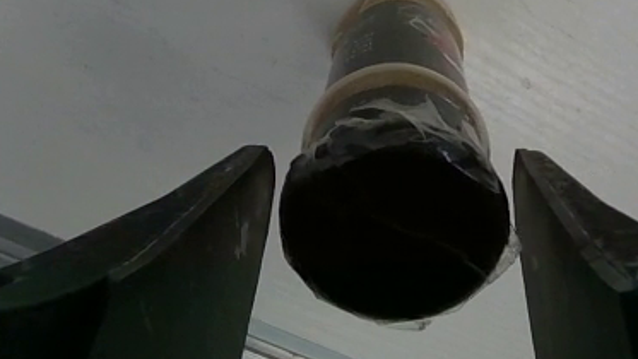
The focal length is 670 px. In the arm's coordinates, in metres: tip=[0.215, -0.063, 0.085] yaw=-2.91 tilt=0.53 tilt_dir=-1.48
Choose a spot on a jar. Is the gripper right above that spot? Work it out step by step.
Jar: at (401, 36)
Spot straight below the gripper: (388, 162)
Error right in the image ≈ 0.004 m
Error up in the image ≈ 0.022 m
Image right, in the arm's axes = (cos(yaw), sin(yaw)) = (cos(-2.91), sin(-2.91)) = (-0.973, -0.230)
Image up, in the arm's axes = (-sin(yaw), cos(yaw)) = (0.230, -0.973)
Move = error right × image right + error up × image up = 0.004 × (-0.973, -0.230) + 0.022 × (0.230, -0.973) = (0.001, -0.022) m
New position = tip + move = (0.215, -0.063) + (0.001, -0.022) = (0.216, -0.085) m
Length of the move = √(0.001² + (-0.022)²) = 0.022 m
Lined up (within 0.02 m)? 0.022 ≥ 0.02, so no
